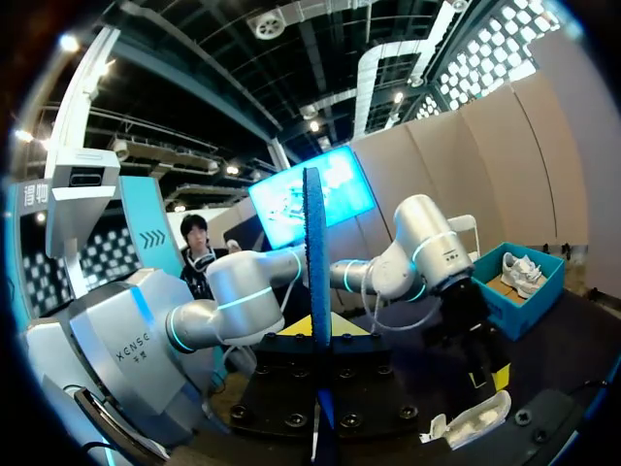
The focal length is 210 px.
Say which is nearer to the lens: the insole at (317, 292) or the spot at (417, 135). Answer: insole at (317, 292)
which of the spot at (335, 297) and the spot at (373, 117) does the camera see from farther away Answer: spot at (373, 117)
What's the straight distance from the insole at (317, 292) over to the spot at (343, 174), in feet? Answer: 6.0
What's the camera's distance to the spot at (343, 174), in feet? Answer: 5.9
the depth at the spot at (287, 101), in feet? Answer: 14.9
